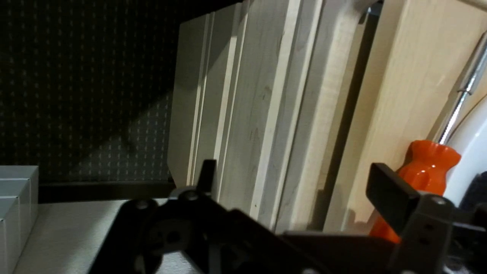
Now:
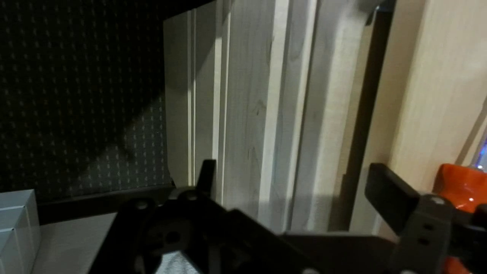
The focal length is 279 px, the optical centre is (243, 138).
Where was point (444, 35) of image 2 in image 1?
[417, 32]
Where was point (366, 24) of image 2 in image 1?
[359, 22]
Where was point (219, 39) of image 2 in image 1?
[234, 37]
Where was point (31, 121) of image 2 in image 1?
[43, 103]
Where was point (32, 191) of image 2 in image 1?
[36, 167]
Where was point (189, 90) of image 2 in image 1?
[199, 86]
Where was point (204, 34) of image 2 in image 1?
[220, 34]
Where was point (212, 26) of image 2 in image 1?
[229, 27]
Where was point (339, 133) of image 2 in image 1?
[331, 109]
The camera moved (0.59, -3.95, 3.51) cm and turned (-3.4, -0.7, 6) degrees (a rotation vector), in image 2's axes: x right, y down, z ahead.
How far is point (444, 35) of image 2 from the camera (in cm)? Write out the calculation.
In image 1: (417, 32)
Lens distortion: small
Corrected for the turn = (417, 32) rotated by (3.4, 0.7, -6) degrees = (413, -7)
Parallax in y = -7 - 35 = -42 px
Pixels from centre = -7 - 138 = -145 px
Depth = (focal length · move down - pixels from centre · move ahead) / parallax = (279 · (-3.95) - (-145) · 3.51) / (-42) = (-1102.05 - (-508.95)) / (-42) = -593.1 / (-42) = 14.1 cm
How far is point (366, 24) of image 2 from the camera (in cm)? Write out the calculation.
In image 1: (359, 22)
Lens distortion: small
Corrected for the turn = (359, 22) rotated by (3.4, 0.7, -6) degrees = (352, -11)
Parallax in y = -11 - 24 = -35 px
Pixels from centre = -11 - 138 = -149 px
Depth = (focal length · move down - pixels from centre · move ahead) / parallax = (279 · (-3.95) - (-149) · 3.51) / (-35) = (-1102.05 - (-522.99)) / (-35) = -579.06 / (-35) = 16.5 cm
